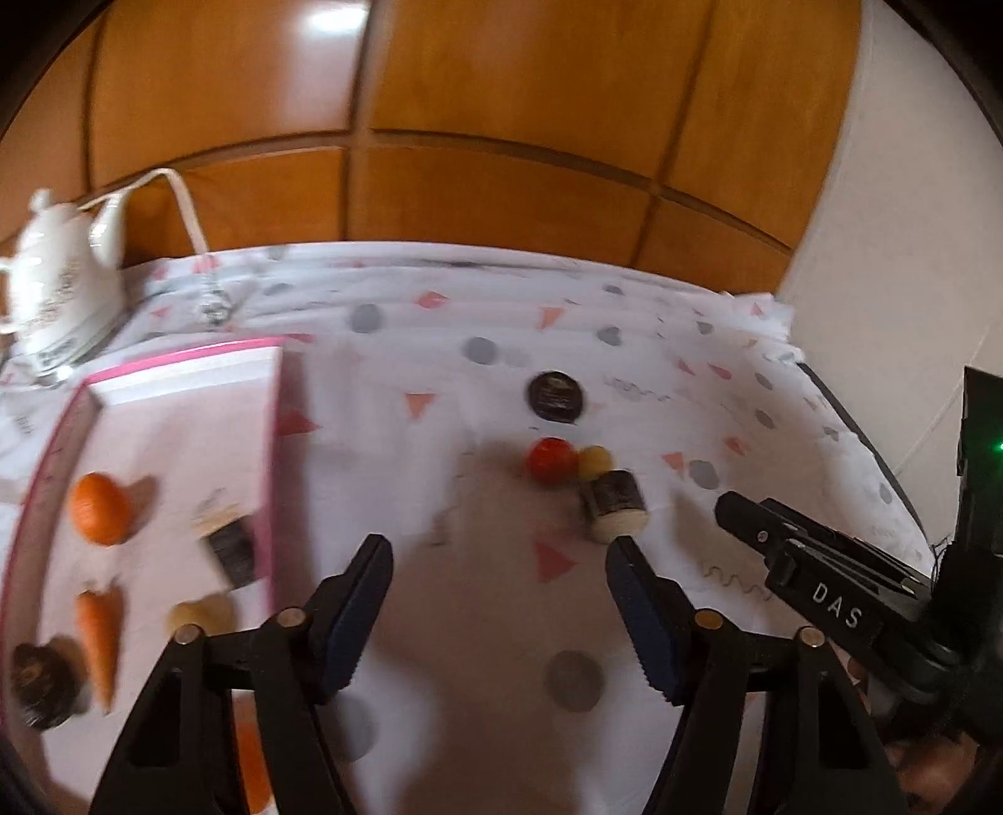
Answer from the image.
Prompt: i want the red tomato at (550, 458) where the dark round fruit at (555, 395) is. how far left/right, up/down and forward/back in camera terms?
a: right 0.4 in, up 1.6 in, forward 1.7 in b: right 0.4 in, down 1.6 in, forward 1.7 in
Response: a

Prompt: Does the dark round fruit at (555, 395) measure narrower than 3 in?
a: No b: Yes
Response: b

